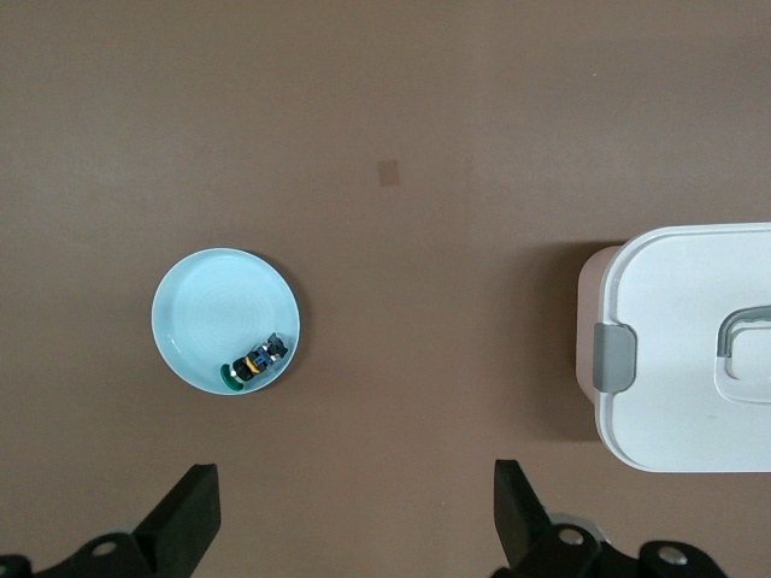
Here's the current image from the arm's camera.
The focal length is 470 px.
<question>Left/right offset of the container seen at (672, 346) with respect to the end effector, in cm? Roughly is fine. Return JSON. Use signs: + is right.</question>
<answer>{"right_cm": 27}</answer>
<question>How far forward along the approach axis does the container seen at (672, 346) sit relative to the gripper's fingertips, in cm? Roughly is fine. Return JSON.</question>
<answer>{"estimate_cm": 26}</answer>
